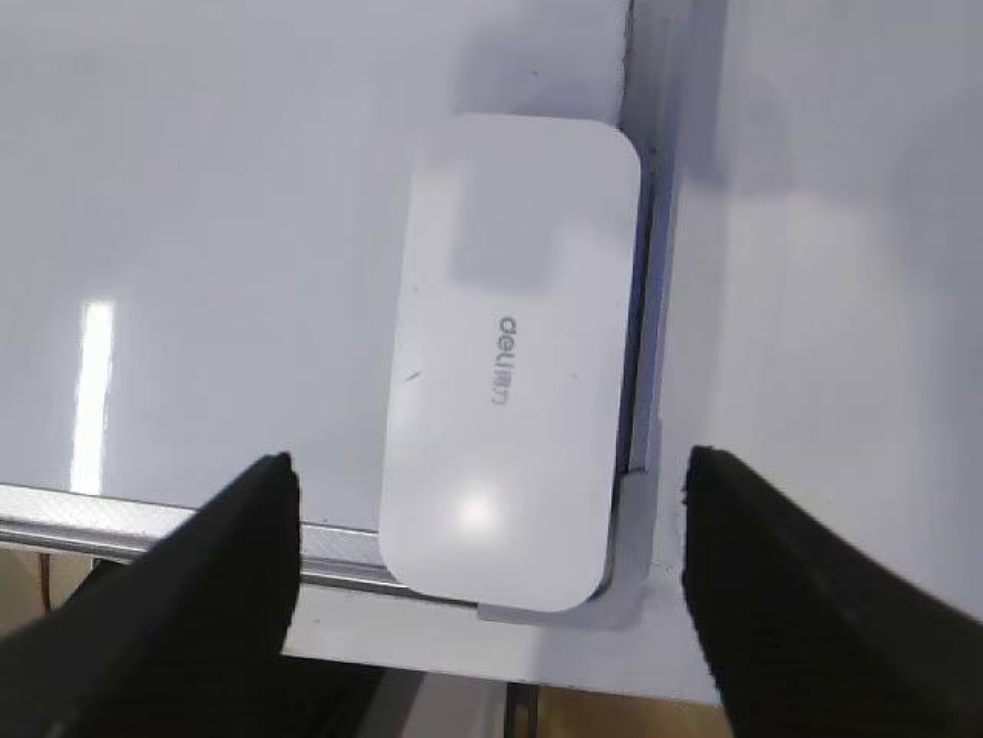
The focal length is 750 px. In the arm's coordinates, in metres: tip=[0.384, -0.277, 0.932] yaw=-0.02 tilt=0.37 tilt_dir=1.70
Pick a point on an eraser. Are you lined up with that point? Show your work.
Eraser: at (507, 362)
Where the gripper would land: (500, 414)
Error right in the image ≈ 0.002 m
Error up in the image ≈ 0.015 m
Image right, in the arm's axes = (cos(yaw), sin(yaw)) = (cos(-0.02), sin(-0.02)) = (1.000, -0.020)
Image up, in the arm's axes = (-sin(yaw), cos(yaw)) = (0.020, 1.000)
Move = error right × image right + error up × image up = 0.002 × (1.000, -0.020) + 0.015 × (0.020, 1.000) = (0.002, 0.015) m
New position = tip + move = (0.384, -0.277) + (0.002, 0.015) = (0.386, -0.262) m
Length of the move = √(0.002² + 0.015²) = 0.015 m
Lined up (within 0.02 m)? 0.015 < 0.02, so yes
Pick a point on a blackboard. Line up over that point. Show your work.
Blackboard: at (215, 232)
Where the gripper would land: (500, 414)
Error right in the image ≈ -0.093 m
Error up in the image ≈ 0.054 m
Image right, in the arm's axes = (cos(yaw), sin(yaw)) = (cos(-0.02), sin(-0.02)) = (1.000, -0.020)
Image up, in the arm's axes = (-sin(yaw), cos(yaw)) = (0.020, 1.000)
Move = error right × image right + error up × image up = -0.093 × (1.000, -0.020) + 0.054 × (0.020, 1.000) = (-0.092, 0.056) m
New position = tip + move = (0.384, -0.277) + (-0.092, 0.056) = (0.292, -0.221) m
Length of the move = √((-0.092)² + 0.056²) = 0.108 m
Lined up already (within 0.02 m)? 0.108 ≥ 0.02, so no
